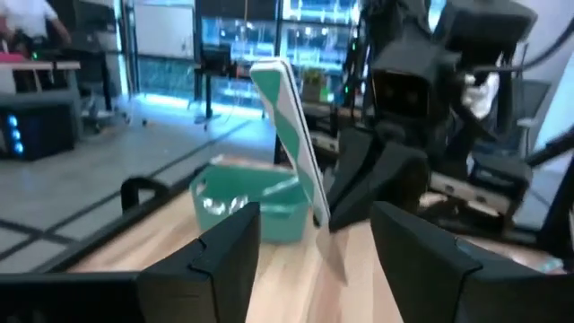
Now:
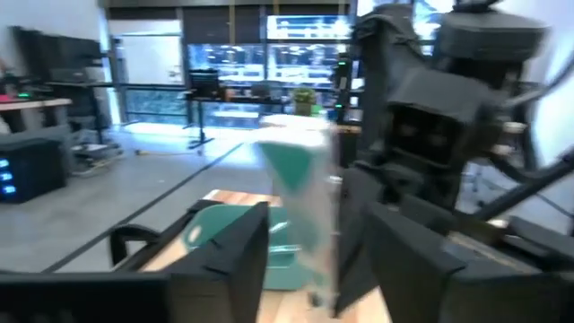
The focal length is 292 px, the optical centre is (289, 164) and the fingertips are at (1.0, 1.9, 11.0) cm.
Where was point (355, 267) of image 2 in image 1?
[346, 199]
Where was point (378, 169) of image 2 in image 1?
[373, 130]
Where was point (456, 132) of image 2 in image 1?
[426, 90]
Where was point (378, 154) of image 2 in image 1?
[370, 117]
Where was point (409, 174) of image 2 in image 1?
[392, 129]
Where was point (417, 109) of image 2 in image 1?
[394, 73]
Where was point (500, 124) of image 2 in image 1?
[462, 81]
